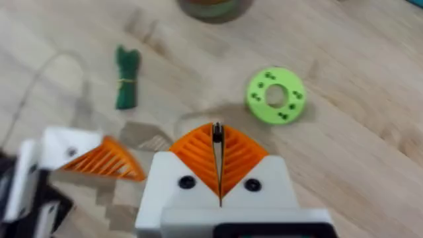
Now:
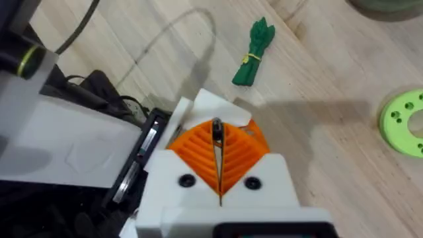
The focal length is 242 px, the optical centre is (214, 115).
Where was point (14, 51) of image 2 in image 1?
out of view
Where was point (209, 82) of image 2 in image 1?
[96, 115]
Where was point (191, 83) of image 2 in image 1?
[80, 120]
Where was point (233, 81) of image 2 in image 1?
[117, 107]
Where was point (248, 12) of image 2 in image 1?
[110, 42]
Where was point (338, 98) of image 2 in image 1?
[210, 95]
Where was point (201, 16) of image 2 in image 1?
[67, 57]
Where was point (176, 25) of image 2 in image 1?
[46, 71]
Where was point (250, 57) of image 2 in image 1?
[122, 82]
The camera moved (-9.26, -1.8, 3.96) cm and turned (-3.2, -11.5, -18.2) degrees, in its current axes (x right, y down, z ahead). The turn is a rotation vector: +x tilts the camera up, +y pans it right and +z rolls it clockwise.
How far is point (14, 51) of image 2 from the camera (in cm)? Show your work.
Same point in image 1: out of view, so can't triangulate
Estimated depth ~ 12.3 cm
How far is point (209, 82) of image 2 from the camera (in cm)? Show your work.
Same point in image 1: (96, 115)
Lens distortion: small
With the camera's turn undone = (96, 115) rotated by (3.2, 11.5, 18.2) degrees = (158, 75)
Shift in x = 158 - 209 = -51 px
Pixels from centre = 158 - 214 = -56 px
Depth = (focal length * move right - pixels from centre * move ahead) / shift = (242 * (-9.26) - (-56) * 3.96) / (-51) = (-2240.92 - (-221.76)) / (-51) = -2019.16 / (-51) = 39.6 cm
